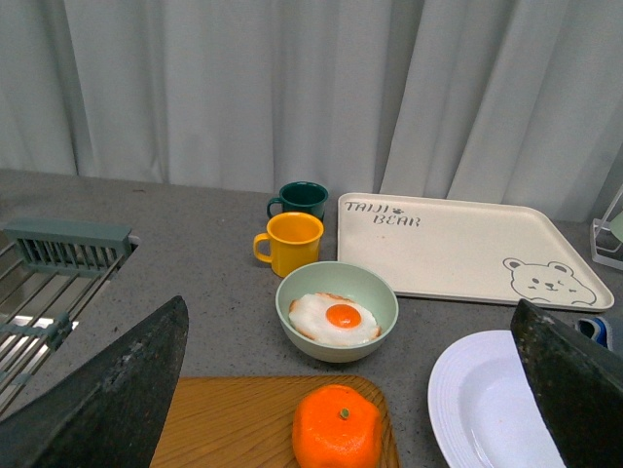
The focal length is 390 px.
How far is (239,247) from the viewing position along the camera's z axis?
1.977 ft

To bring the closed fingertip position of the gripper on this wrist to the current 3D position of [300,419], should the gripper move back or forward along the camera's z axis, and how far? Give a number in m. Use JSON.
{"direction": "forward", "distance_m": 0.205}

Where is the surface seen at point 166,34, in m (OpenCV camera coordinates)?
(-0.230, -0.327, 0.616)

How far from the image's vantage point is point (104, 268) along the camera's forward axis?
0.632m

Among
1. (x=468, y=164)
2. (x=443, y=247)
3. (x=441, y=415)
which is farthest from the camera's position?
(x=468, y=164)

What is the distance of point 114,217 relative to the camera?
0.665 m

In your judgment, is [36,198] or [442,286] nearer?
[442,286]

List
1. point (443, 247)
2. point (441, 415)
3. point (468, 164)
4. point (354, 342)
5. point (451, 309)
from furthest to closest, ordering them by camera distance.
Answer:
point (468, 164) → point (443, 247) → point (451, 309) → point (354, 342) → point (441, 415)

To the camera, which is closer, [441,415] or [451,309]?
[441,415]

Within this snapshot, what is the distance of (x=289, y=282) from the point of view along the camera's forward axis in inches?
18.09

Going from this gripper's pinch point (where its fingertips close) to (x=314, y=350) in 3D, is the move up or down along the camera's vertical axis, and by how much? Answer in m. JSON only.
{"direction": "down", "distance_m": 0.092}

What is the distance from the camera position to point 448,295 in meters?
0.516

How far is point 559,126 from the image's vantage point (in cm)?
63.0

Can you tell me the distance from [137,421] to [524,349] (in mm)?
89

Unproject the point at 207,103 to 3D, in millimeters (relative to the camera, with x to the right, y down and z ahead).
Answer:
(-178, -235, 670)

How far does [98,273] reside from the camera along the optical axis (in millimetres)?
629

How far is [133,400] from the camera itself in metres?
0.074

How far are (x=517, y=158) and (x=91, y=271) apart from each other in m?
0.750

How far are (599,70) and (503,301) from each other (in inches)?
15.11

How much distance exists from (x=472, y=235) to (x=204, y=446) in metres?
0.524

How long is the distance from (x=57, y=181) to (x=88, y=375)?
83.9cm

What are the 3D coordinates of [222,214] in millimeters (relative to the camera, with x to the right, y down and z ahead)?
(-155, -43, 683)

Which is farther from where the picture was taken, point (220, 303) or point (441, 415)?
point (220, 303)

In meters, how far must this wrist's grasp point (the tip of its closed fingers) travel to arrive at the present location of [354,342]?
0.335

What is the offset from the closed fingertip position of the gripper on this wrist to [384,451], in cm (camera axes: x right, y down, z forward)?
(5.4, 16.6, 23.4)

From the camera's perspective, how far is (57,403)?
0.063 meters

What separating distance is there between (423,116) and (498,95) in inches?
4.56
